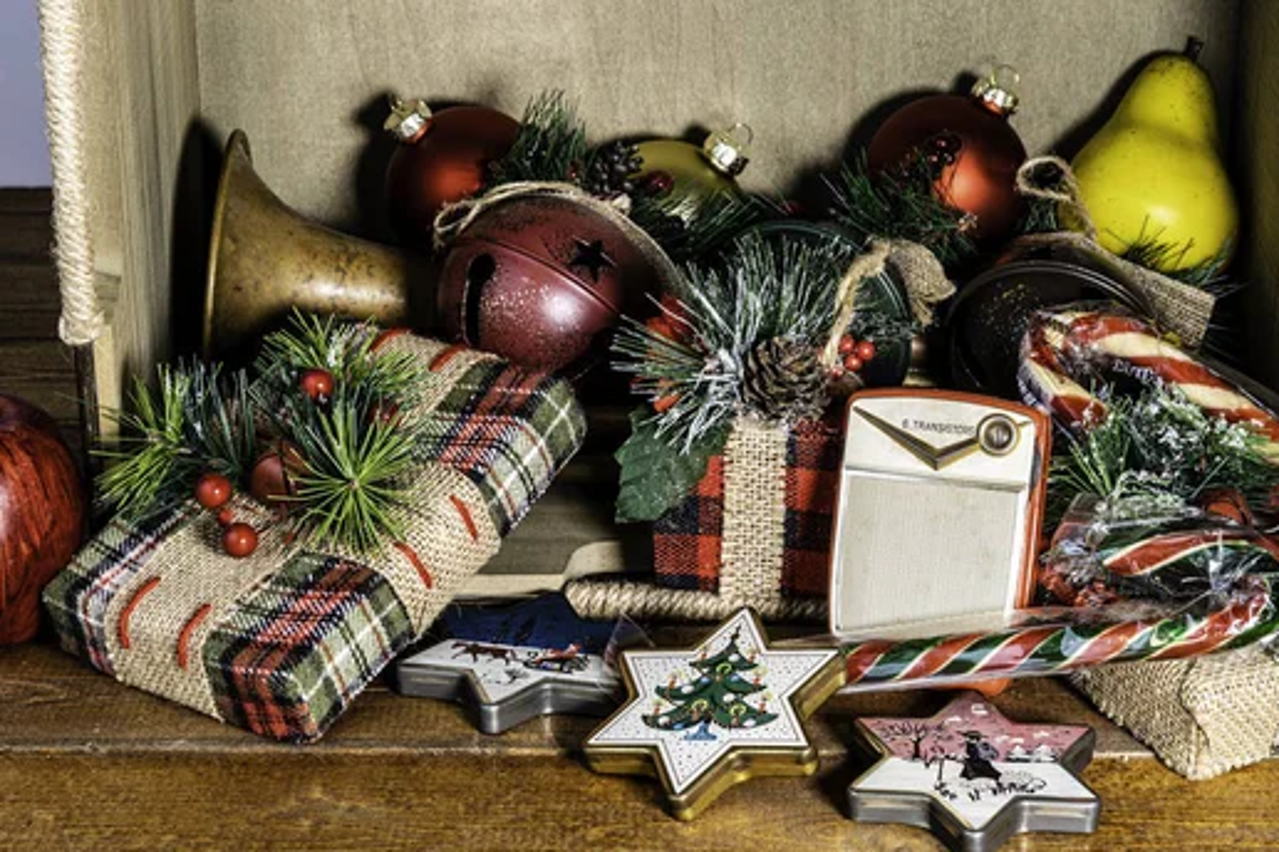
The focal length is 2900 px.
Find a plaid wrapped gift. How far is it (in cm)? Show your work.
Pixel: (308, 595)
Edge pixels: (110, 674), (581, 417)
Size in the image = sqrt((581 - 110)^2 + (674 - 417)^2) = 537 px
Physical size: about 21.2 cm
Distance from the camera = focal length * physical size / size in the image = 2900 * 21.2 / 537 = 114.5 cm
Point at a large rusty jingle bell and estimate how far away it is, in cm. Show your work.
Pixel: (546, 278)
Edge pixels: (439, 303), (660, 251)
Size in the image = sqrt((660 - 439)^2 + (303 - 251)^2) = 227 px
Physical size: about 9.7 cm
Distance from the camera = focal length * physical size / size in the image = 2900 * 9.7 / 227 = 123.9 cm
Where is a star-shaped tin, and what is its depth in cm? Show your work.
Pixel: (715, 714)
Edge pixels: (588, 759), (841, 669)
Size in the image = sqrt((841 - 588)^2 + (759 - 669)^2) = 269 px
Physical size: about 10.2 cm
Distance from the camera = focal length * physical size / size in the image = 2900 * 10.2 / 269 = 110.0 cm
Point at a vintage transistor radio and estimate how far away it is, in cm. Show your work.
Pixel: (935, 513)
Edge pixels: (891, 635), (977, 397)
Size in the image = sqrt((977 - 891)^2 + (635 - 397)^2) = 253 px
Physical size: about 10.0 cm
Distance from the camera = focal length * physical size / size in the image = 2900 * 10.0 / 253 = 114.6 cm
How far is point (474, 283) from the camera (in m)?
1.260
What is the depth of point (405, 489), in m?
1.164
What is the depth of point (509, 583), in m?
1.239
